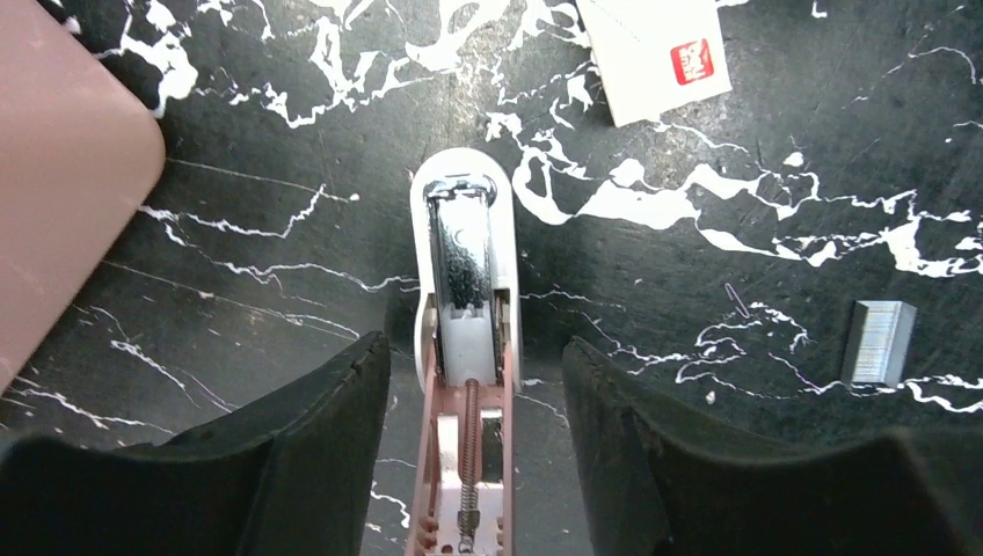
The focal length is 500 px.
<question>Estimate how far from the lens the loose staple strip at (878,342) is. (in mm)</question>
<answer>About 143 mm</answer>
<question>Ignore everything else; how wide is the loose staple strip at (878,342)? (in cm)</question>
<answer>About 1.7 cm</answer>
